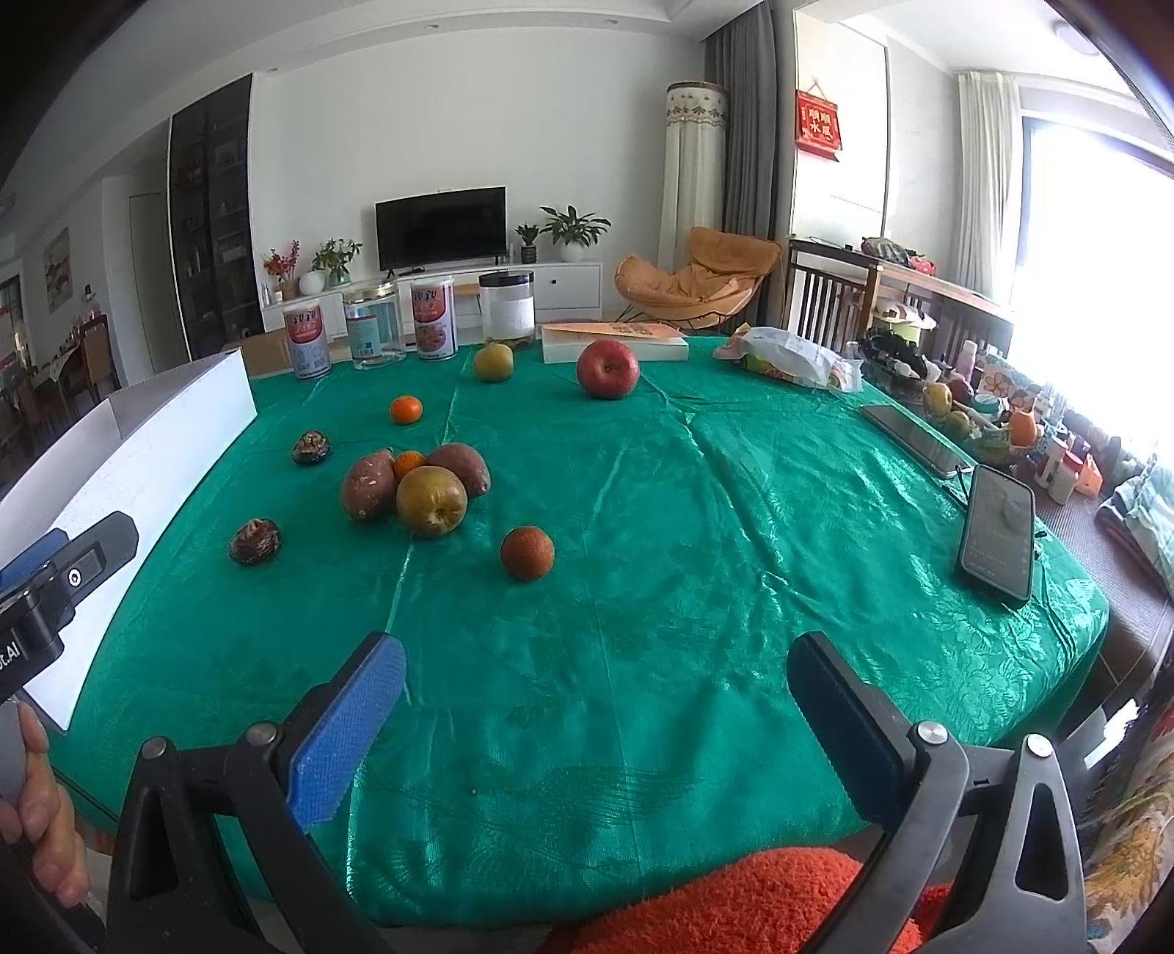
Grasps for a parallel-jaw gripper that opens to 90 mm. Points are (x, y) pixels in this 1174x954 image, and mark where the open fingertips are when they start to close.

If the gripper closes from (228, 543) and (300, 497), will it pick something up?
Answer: No

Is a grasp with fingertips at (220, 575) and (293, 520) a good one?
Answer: Yes

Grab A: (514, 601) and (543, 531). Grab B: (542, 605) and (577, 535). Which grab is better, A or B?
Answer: A

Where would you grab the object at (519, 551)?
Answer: [[492, 591], [568, 544]]

